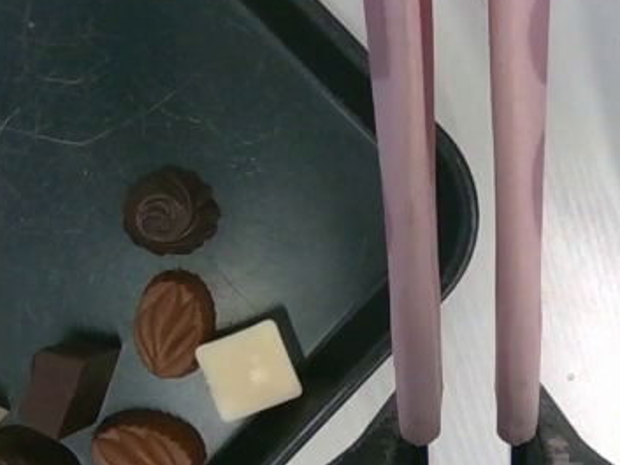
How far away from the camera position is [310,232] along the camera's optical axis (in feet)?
0.879

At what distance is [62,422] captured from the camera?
0.245 metres

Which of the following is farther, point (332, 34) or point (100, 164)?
point (100, 164)

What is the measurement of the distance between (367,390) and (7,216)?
12.9 centimetres

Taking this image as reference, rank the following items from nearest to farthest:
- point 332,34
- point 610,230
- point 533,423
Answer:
point 533,423, point 332,34, point 610,230

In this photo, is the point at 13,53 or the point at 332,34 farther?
the point at 13,53

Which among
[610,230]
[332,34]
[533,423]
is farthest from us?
[610,230]

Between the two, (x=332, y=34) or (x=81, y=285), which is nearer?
(x=332, y=34)

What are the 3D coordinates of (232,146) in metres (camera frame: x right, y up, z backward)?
(-0.024, 0.028, -0.268)

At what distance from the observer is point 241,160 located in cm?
26.8

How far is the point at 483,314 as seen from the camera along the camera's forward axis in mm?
267

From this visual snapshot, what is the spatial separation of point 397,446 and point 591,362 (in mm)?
186

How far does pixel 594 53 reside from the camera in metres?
0.262

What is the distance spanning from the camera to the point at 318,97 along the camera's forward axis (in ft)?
0.872

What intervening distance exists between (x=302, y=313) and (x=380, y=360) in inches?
1.43

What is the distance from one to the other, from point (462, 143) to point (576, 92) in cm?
4.5

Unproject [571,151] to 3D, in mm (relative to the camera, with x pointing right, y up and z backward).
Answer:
(93, 30, -264)

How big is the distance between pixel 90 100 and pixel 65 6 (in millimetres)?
30

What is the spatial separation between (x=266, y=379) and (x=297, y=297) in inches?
1.26

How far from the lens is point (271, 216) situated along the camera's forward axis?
268 mm

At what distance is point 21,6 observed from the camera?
0.269m

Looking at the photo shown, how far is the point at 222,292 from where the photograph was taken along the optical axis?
27.0cm

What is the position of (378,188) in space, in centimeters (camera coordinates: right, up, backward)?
(2.4, 1.5, -26.6)
